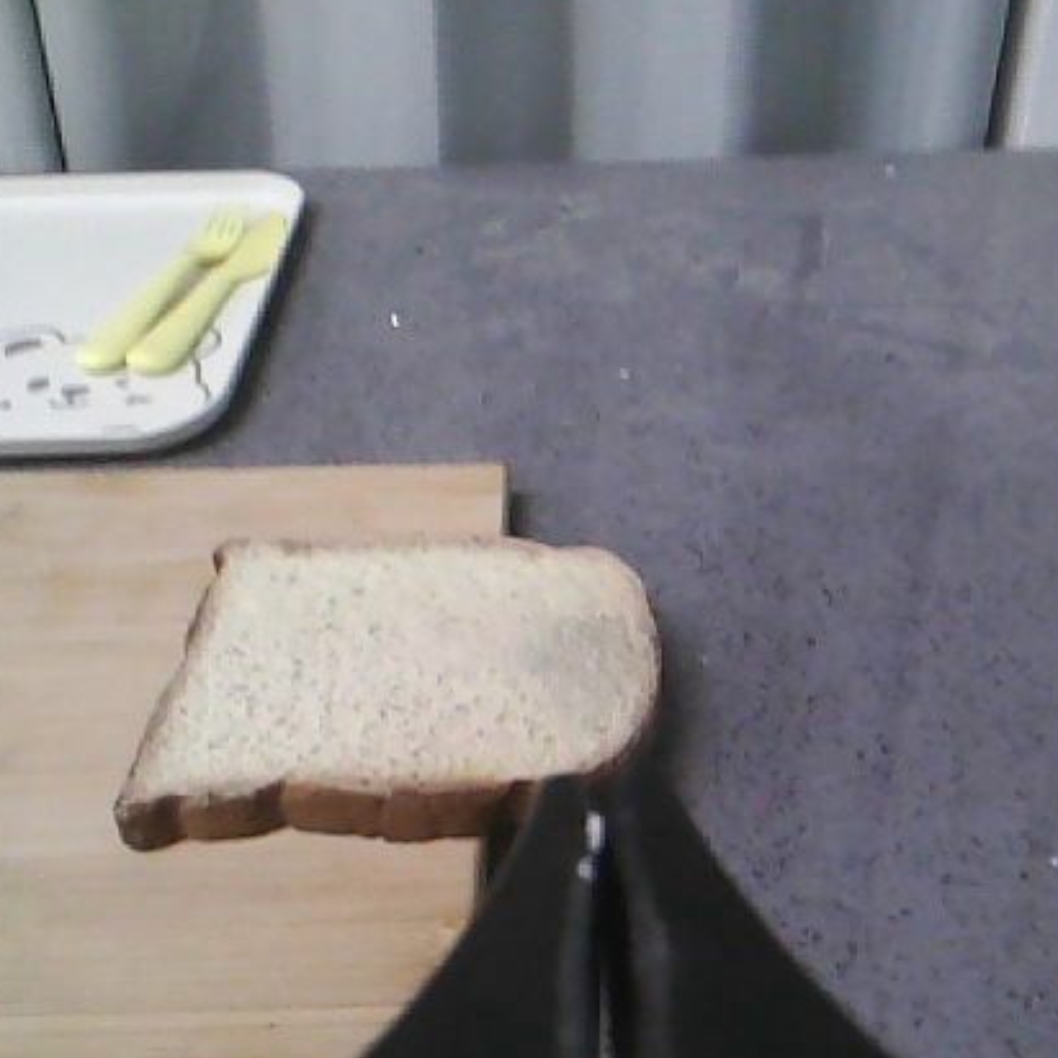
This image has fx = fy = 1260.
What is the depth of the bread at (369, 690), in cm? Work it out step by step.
True span ≈ 13.6 cm
Edge pixels: (162, 697), (656, 682)
Apparent span = √((656 − 162)² + (697 − 682)²) = 494 px
Distance = focal length × true span / apparent span = 1260 × 13.6 / 494 = 34.7 cm
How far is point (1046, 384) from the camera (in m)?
0.530
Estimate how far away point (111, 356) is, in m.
0.541
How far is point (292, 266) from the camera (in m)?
0.627
